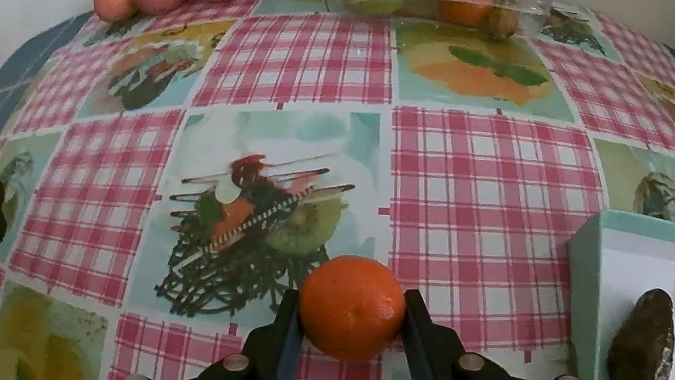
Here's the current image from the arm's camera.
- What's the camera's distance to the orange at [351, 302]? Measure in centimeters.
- It's about 9.6cm away.
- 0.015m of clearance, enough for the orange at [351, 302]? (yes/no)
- no
